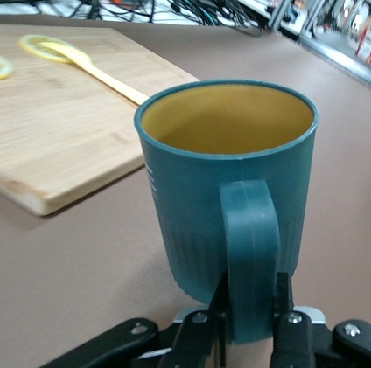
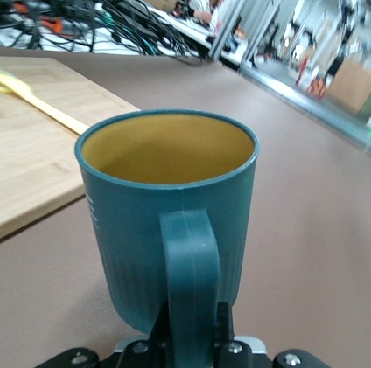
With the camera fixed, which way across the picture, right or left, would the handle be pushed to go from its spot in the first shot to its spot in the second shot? left
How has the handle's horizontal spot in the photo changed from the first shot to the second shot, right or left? left
